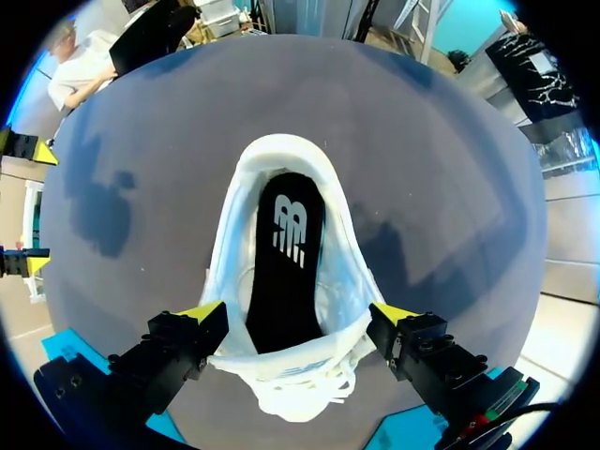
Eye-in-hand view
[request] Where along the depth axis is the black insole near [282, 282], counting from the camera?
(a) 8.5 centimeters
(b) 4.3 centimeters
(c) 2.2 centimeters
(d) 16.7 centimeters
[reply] d
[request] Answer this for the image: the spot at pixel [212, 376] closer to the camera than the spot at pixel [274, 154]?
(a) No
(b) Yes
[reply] a
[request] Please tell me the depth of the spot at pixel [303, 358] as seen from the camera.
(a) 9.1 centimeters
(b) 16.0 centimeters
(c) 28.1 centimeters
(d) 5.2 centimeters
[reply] a
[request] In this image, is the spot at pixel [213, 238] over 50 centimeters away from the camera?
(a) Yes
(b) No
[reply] b
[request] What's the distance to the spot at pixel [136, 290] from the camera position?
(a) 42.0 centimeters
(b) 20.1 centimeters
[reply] b
